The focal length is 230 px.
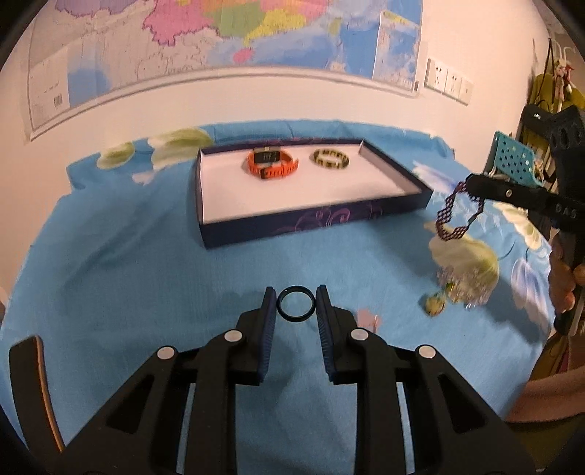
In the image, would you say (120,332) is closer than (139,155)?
Yes

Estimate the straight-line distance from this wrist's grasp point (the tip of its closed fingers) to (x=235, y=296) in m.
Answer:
0.058

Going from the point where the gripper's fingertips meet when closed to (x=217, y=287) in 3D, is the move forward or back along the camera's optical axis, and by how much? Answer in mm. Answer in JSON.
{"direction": "forward", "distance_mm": 38}

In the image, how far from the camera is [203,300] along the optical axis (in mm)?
157

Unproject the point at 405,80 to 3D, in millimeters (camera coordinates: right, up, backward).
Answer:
(269, 374, -400)

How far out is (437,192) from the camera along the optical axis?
330mm

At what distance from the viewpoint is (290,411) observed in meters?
0.105

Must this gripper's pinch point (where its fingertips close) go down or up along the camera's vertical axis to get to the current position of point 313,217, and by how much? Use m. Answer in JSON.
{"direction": "up", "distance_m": 0.052}

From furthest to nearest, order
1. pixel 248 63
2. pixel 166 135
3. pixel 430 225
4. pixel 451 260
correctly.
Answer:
pixel 166 135, pixel 248 63, pixel 430 225, pixel 451 260

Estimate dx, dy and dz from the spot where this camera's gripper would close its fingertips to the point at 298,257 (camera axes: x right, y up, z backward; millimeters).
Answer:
(4, 16, -71)

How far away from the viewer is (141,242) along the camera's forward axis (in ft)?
0.624

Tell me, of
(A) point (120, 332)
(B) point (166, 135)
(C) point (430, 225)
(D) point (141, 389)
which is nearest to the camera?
(D) point (141, 389)

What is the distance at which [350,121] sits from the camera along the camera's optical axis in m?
0.443

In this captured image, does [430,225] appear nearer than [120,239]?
No

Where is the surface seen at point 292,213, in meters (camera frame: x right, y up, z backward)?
(-0.002, 0.020, -0.204)

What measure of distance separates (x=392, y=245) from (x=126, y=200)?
1.114 feet

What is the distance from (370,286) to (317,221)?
0.271 feet

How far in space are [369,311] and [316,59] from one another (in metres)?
0.430

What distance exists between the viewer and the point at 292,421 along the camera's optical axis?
99mm

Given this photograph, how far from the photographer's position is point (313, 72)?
0.349m

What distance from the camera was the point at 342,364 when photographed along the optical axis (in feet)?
0.226

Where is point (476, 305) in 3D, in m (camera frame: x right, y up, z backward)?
(0.185, -0.071, -0.165)

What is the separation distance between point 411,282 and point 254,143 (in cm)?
28.9

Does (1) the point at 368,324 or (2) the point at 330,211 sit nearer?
(1) the point at 368,324

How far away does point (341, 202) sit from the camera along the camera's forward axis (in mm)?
218

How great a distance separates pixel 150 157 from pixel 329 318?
0.407m

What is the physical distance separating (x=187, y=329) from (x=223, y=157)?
26.2 cm
